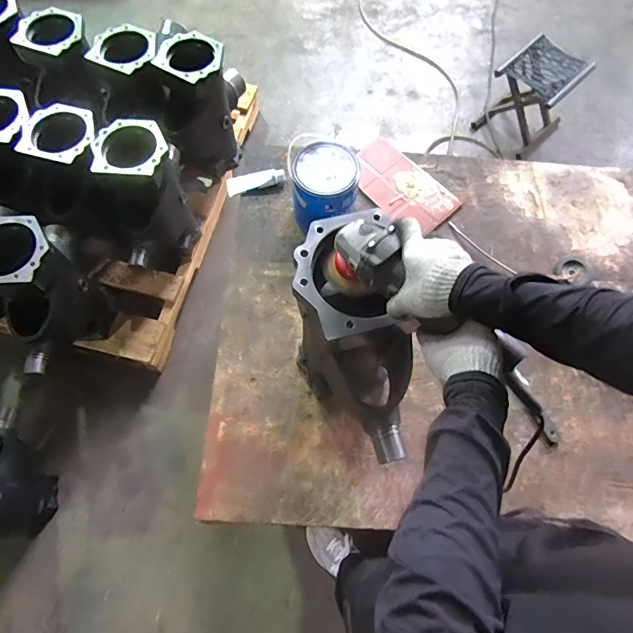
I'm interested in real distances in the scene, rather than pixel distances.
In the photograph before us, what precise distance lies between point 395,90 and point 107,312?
62.25 inches

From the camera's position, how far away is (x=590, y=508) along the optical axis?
2.816 ft

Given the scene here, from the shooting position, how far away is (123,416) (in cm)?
137.0

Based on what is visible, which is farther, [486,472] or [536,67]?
[536,67]

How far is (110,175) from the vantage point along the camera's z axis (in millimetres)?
1107

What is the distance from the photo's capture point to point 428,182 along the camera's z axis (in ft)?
3.751

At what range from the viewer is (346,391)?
688 millimetres

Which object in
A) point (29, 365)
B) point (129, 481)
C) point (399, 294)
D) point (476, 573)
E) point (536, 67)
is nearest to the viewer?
point (476, 573)

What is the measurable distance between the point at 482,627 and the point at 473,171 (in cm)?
109.5

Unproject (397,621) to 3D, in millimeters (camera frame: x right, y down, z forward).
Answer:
(57, 213, 304)

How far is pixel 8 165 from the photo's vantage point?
1157 mm

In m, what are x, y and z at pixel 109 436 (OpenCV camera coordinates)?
(-0.636, 0.368, 1.347)

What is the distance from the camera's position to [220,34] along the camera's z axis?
2.114 metres

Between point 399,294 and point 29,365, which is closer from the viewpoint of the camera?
point 399,294

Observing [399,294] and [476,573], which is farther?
[399,294]

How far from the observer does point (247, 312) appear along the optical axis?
1003mm

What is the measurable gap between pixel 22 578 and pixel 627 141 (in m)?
2.640

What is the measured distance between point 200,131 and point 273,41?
1.072 metres

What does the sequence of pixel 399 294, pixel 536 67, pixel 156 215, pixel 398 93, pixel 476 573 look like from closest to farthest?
pixel 476 573, pixel 399 294, pixel 156 215, pixel 536 67, pixel 398 93

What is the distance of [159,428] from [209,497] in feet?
1.843

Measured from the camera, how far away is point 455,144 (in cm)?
184.4

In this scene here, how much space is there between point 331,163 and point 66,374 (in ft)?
3.271

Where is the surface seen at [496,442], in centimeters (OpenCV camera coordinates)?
(16.3, 11.4, 39.6)
